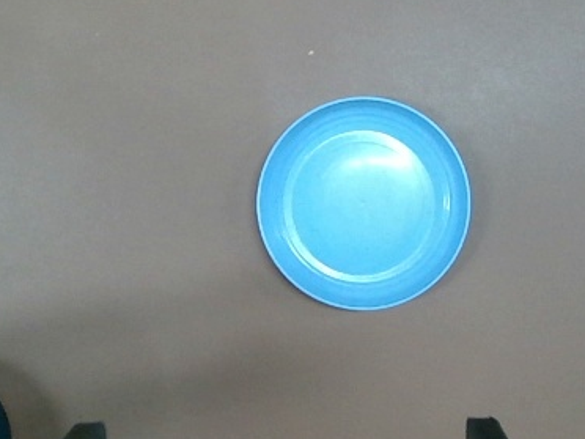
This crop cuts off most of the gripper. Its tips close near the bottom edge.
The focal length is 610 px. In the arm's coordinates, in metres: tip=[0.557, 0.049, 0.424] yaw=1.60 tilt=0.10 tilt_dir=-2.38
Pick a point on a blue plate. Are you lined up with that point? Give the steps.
Blue plate: at (364, 191)
Spot straight below the gripper: (342, 252)
Offset right in the picture: about 0.021 m
Offset up in the picture: about 0.058 m
Picture right, in the arm's axes = (cos(yaw), sin(yaw)) = (cos(1.60), sin(1.60)) = (-0.029, 1.000)
Picture up, in the arm's axes = (-sin(yaw), cos(yaw)) = (-1.000, -0.029)
Move = offset right * picture right + offset up * picture up = 0.021 * (-0.029, 1.000) + 0.058 * (-1.000, -0.029) = (-0.059, 0.019) m
New position = tip + move = (0.557, 0.049) + (-0.059, 0.019) = (0.498, 0.068) m
Length of the move = sqrt((-0.059)^2 + 0.019^2) = 0.062 m
Lined up (within 0.02 m)? 0.062 >= 0.02, so no
